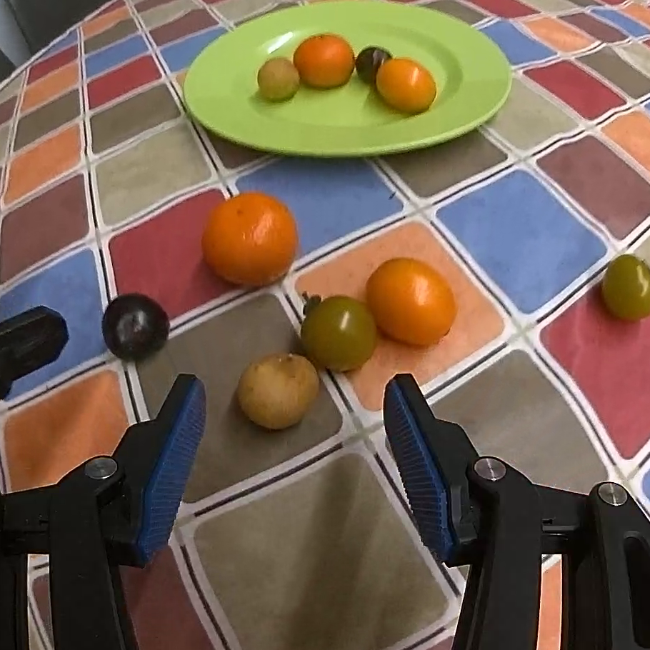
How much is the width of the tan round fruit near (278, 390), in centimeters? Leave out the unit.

2.4

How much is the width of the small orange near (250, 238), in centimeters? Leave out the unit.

3.8

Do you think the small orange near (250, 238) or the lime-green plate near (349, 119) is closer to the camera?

small orange

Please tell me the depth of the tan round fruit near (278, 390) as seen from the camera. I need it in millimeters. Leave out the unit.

139

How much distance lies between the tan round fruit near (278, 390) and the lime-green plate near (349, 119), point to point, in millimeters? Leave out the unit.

172

